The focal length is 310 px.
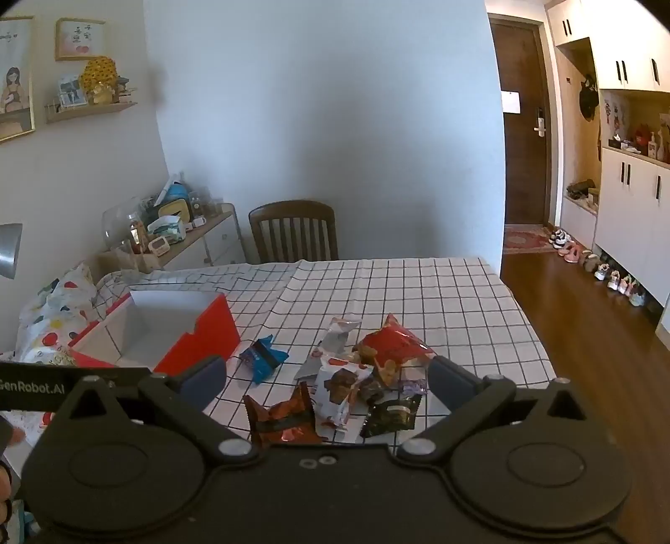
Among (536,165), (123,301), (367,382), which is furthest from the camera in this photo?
(536,165)

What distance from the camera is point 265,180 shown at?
1.37 metres

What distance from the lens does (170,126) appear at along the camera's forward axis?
1285 mm

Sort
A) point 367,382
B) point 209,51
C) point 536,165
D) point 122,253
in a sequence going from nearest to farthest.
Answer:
point 367,382 → point 122,253 → point 209,51 → point 536,165

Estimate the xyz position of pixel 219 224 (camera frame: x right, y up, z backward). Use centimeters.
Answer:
(-48.7, 26.7, -132.8)

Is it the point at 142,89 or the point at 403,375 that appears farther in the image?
the point at 142,89

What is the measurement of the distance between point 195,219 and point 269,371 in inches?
40.89

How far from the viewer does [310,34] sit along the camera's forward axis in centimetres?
99.7

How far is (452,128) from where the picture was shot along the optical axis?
1103mm

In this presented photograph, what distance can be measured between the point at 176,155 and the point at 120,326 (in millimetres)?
1150

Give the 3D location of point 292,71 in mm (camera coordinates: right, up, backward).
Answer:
(-149, 902, -1097)

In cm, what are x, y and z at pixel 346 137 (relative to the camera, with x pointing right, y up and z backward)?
(8.0, 61.7, -121.5)

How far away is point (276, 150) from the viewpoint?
1.29 m

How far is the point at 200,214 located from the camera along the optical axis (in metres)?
1.37

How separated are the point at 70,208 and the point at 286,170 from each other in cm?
94.6

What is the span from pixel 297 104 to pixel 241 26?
0.49 metres

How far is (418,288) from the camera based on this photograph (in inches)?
25.09

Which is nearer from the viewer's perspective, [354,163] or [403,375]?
[403,375]

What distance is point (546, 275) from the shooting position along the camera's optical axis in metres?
1.94

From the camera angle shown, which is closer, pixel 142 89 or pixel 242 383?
pixel 242 383

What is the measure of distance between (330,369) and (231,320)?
0.757 feet

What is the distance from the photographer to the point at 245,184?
4.589 feet

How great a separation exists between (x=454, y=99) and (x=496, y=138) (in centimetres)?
24.3
